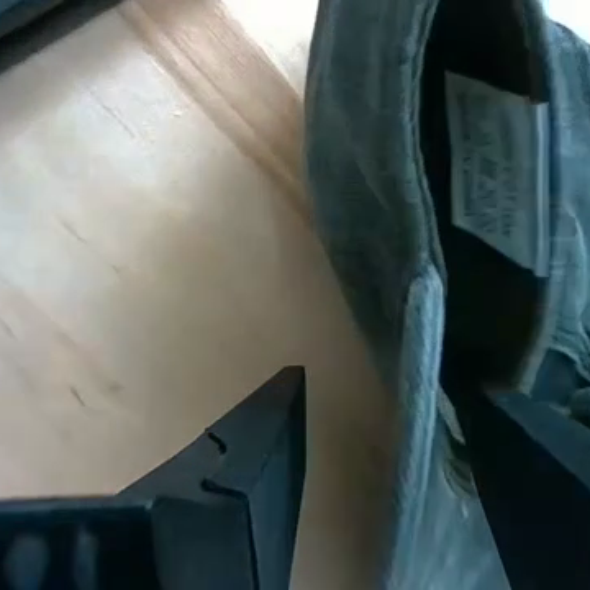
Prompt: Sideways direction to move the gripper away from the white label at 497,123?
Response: left

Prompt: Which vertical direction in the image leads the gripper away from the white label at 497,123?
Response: down

